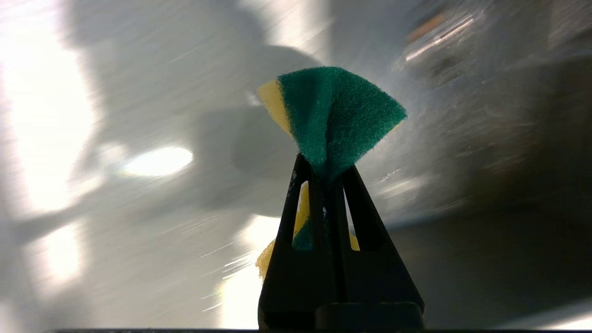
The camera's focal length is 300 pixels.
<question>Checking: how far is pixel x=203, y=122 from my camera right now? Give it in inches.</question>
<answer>Estimated at 6.3 inches.</answer>
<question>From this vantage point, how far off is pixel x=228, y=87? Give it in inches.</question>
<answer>I'd say 6.3 inches.</answer>
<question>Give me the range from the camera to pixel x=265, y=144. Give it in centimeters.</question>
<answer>Its depth is about 17.3 centimeters.</answer>
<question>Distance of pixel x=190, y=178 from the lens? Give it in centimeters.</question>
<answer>Looks like 16.5 centimeters.</answer>
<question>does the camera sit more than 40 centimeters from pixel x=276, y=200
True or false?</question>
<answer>false</answer>
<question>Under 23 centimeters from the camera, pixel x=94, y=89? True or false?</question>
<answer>true</answer>
